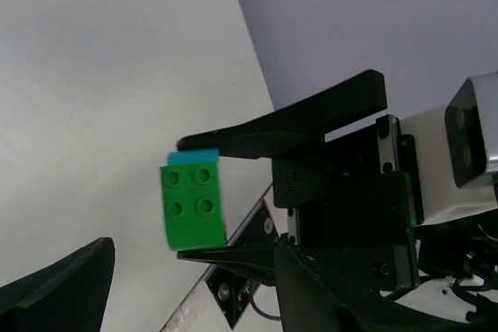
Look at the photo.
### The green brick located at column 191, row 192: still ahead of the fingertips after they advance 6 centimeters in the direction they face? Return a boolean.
False

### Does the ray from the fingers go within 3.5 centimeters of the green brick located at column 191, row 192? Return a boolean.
True

